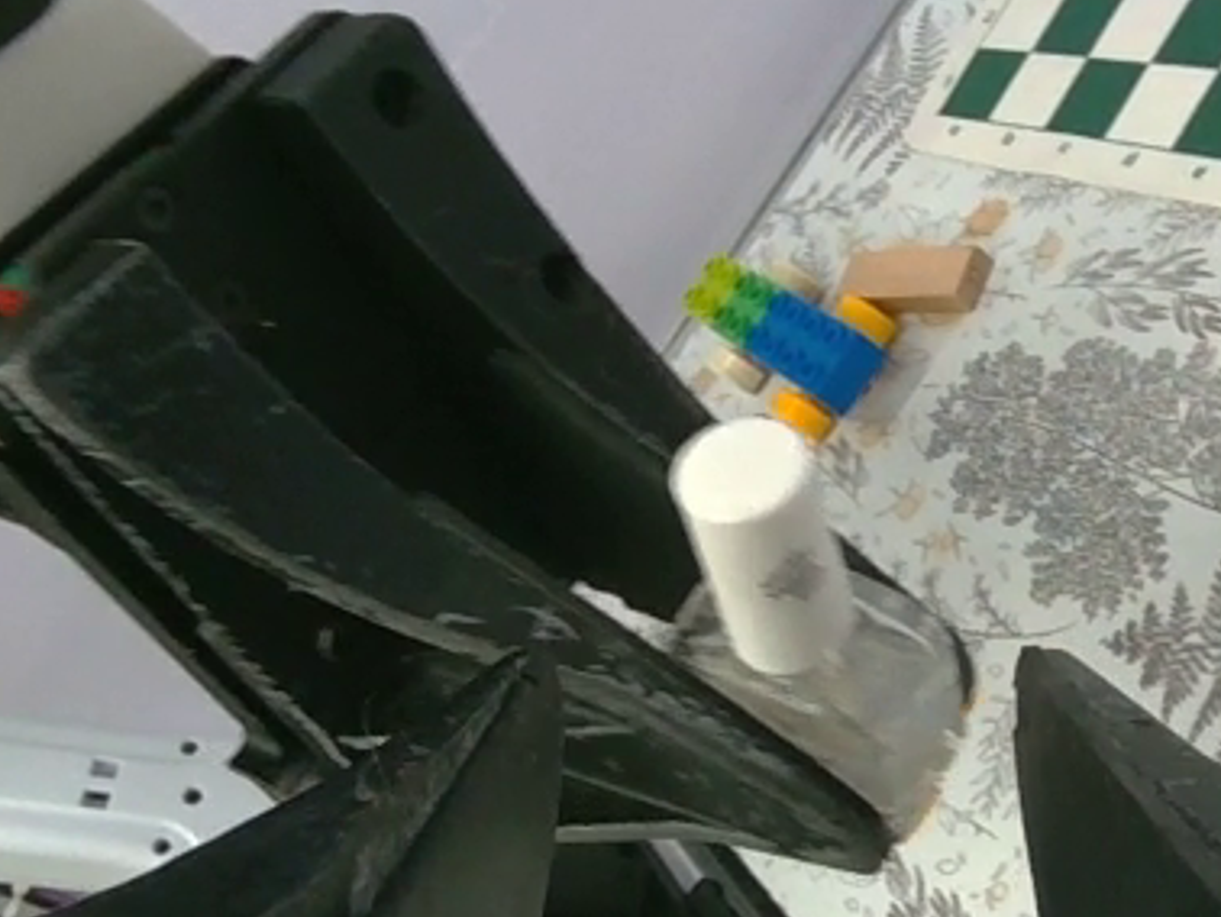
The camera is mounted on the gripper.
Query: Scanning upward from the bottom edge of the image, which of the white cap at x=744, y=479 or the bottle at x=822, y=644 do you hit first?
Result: the bottle
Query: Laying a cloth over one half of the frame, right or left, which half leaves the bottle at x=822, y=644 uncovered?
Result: left
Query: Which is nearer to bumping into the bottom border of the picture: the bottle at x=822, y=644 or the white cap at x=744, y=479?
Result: the bottle
